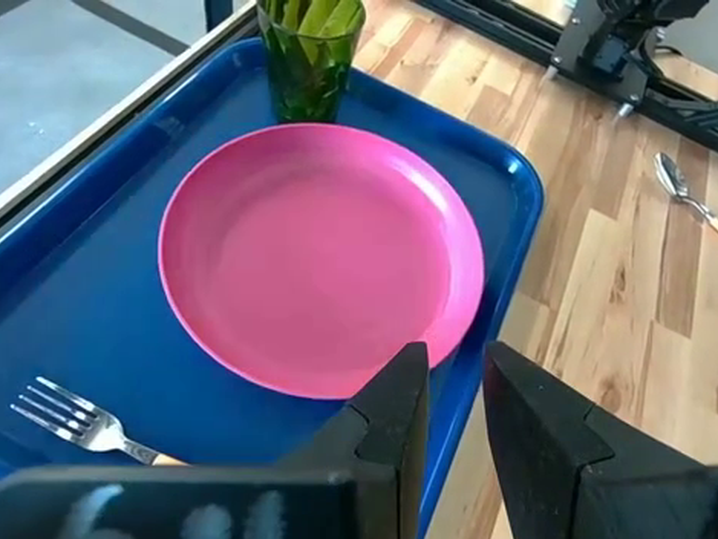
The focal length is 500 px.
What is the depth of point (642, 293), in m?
0.496
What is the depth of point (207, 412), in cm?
34.2
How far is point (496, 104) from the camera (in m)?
0.587
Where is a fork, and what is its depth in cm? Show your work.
Pixel: (68, 417)
Opposite edges: (22, 392), (152, 460)
Span in the image = √((152 - 22)² + (460 - 392)²) = 147 px
Physical span ≈ 9.8 cm
Depth = focal length · physical span / span in the image = 500 · 9.8 / 147 = 33.3 cm
